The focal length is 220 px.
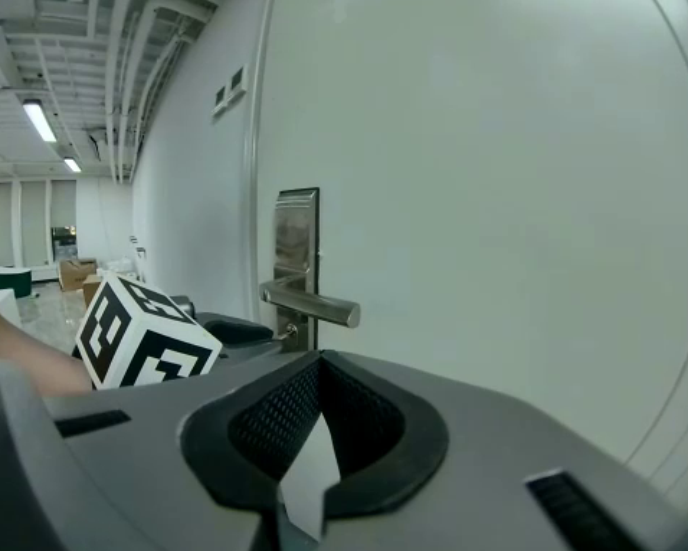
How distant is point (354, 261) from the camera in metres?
0.24

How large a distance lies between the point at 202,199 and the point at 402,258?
2.359 feet

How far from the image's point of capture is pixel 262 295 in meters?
0.25

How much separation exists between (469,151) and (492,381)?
0.22 m

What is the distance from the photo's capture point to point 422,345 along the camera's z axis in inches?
8.65

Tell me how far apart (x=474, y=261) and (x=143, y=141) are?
138.91 inches

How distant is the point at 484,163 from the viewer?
156 mm

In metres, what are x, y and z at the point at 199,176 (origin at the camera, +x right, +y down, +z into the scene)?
(-0.518, -0.346, 0.622)

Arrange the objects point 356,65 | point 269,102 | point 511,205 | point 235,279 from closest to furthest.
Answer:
point 511,205 → point 356,65 → point 269,102 → point 235,279

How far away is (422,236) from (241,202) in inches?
17.08

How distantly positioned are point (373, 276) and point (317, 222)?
0.10 m

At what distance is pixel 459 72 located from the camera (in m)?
0.14

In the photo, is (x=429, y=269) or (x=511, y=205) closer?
(x=511, y=205)

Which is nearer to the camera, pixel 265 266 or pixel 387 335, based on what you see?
pixel 387 335

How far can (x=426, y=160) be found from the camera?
0.592 ft

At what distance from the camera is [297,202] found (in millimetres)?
260

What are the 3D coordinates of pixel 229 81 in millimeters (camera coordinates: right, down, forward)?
(-333, -571, 433)

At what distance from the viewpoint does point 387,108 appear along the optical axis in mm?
185

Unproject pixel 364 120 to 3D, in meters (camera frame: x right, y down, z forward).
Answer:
(0.026, -0.168, 0.200)

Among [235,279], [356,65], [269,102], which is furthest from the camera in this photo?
[235,279]

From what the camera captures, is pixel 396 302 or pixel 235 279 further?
pixel 235 279

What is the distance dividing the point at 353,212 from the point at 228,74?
0.69 meters

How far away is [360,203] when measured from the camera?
22.5 centimetres
